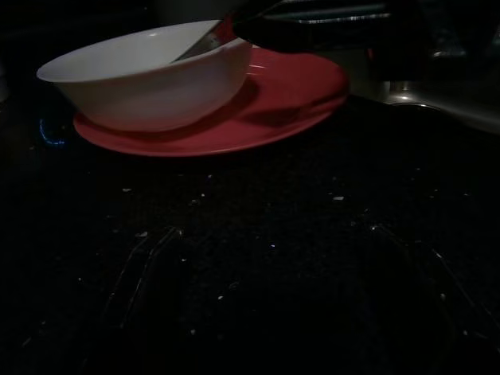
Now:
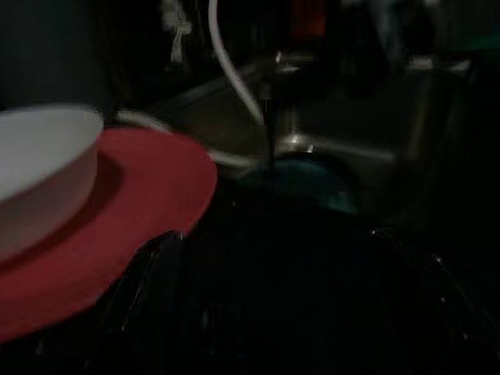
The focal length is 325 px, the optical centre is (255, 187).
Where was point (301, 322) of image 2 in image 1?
[408, 185]
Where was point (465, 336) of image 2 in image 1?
on the gripper
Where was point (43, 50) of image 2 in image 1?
out of view
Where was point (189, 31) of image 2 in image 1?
out of view
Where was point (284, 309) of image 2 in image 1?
[394, 175]
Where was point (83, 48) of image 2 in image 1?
out of view
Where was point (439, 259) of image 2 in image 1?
on the gripper
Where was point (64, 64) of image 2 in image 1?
out of view
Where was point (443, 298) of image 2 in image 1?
on the gripper
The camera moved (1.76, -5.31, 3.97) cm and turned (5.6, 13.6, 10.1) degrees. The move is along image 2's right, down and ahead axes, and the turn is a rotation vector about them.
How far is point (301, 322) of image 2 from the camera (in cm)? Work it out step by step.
In image 1: (408, 185)
Lens distortion: small
With the camera's turn undone = (408, 185) rotated by (-5.6, -13.6, -10.1) degrees = (322, 197)
Parallax in y = 197 − 322 = -125 px
Pixels from centre = 197 − 187 = 10 px
Depth = (focal length × move down − pixels from centre × move ahead) ÷ parallax = (325 × (-5.31) − 10 × 3.97) ÷ (-125) = (-1725.75 − 39.7) ÷ (-125) = -1765.45 ÷ (-125) = 14.1 cm
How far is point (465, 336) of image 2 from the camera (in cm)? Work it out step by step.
In image 1: it moves with the camera, so can't triangulate
Estimated depth ≈ 6.2 cm
